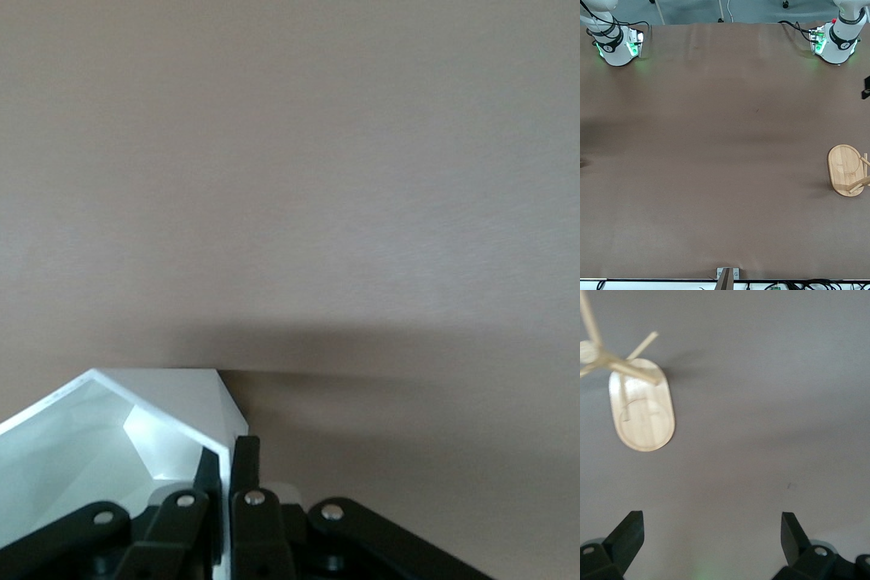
please estimate depth for the cup at (78, 455)
No need to be exact. Say it as you would aloud.
Seventeen centimetres

Tell me how far into the scene pixel (482, 22) sits, measured from the camera. No need to be exact. Say it as you would aloud.
Twenty-two centimetres

what depth is pixel (182, 417) at
No need to be exact. Say it as you would aloud.
Fourteen centimetres

If you measured straight from the cup at (78, 455) to pixel (104, 104) with a ruler, what would you get? No need to be exact. Say it as you would aloud.
Nineteen centimetres

Let me know the depth of pixel (205, 382). No need to be exact. Say it as you would aloud.
Twenty centimetres

the camera and pixel (339, 510) less than 18 centimetres apart?
Yes

